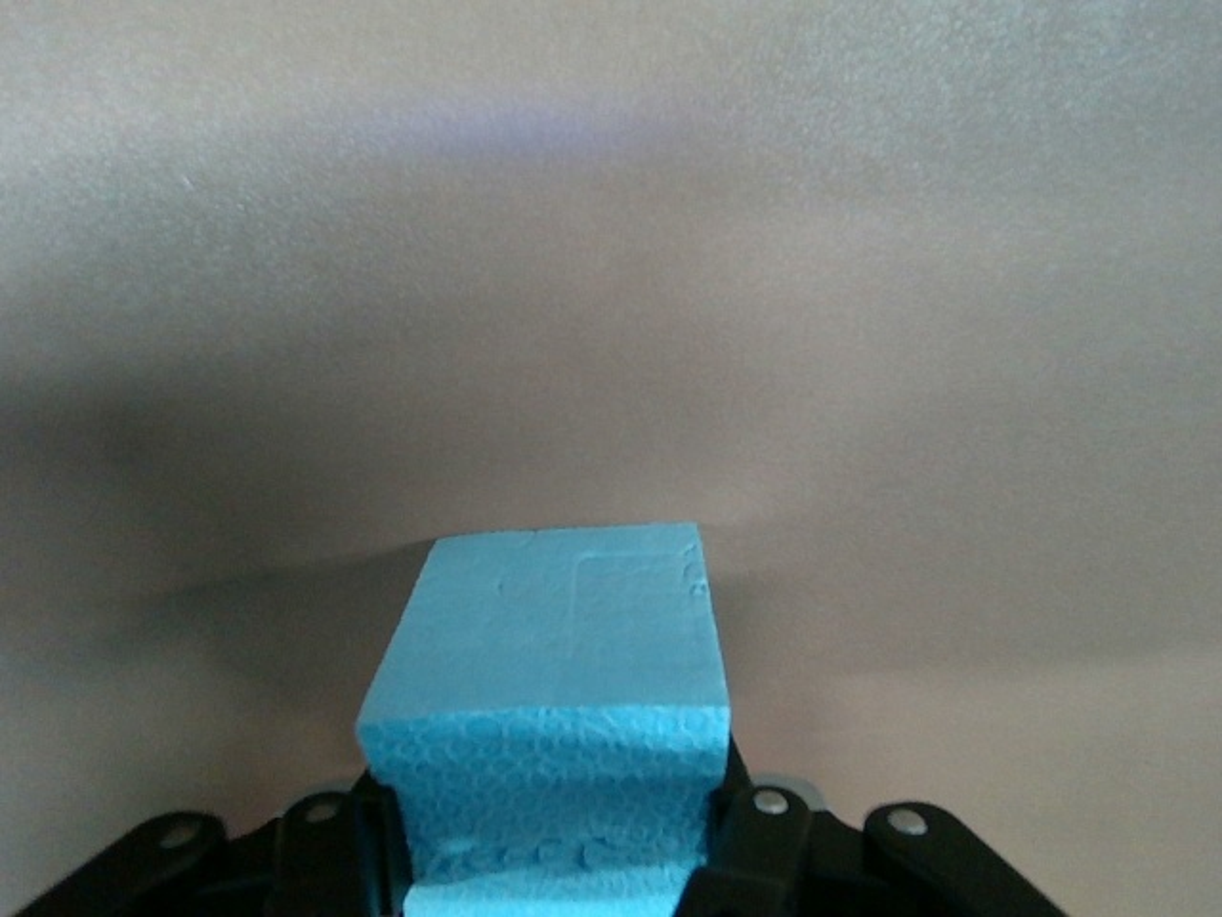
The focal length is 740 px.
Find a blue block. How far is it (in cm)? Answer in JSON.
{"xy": [545, 721], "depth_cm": 11.1}
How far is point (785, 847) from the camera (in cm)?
10.1
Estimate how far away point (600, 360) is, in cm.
15.1
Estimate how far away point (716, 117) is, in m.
0.132
